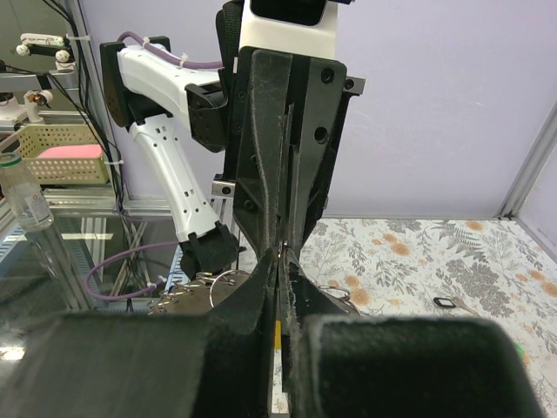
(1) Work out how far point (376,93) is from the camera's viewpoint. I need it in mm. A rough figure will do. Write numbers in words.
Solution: seven hundred thirty-five millimetres
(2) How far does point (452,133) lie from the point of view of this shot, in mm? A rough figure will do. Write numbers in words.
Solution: seven hundred ninety-six millimetres
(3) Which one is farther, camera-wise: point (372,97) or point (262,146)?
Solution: point (372,97)
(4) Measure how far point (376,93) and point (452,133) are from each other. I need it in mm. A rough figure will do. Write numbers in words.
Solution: two hundred twenty millimetres
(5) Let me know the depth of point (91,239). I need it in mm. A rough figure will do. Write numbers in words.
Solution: seven hundred forty-one millimetres
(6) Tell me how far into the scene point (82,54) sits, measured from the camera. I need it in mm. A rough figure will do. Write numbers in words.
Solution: six hundred thirty-five millimetres
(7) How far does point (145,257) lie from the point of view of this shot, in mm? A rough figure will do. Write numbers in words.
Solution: seven hundred three millimetres
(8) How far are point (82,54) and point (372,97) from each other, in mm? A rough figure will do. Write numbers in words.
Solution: five hundred eighty-six millimetres
